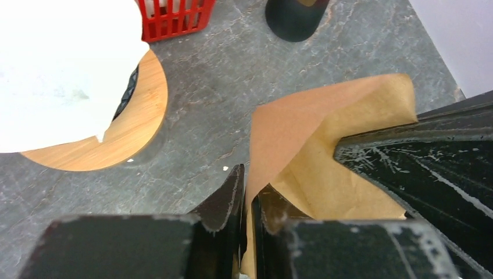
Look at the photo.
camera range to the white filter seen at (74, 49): 12 centimetres
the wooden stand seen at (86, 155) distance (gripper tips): 12 centimetres
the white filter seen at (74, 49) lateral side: left
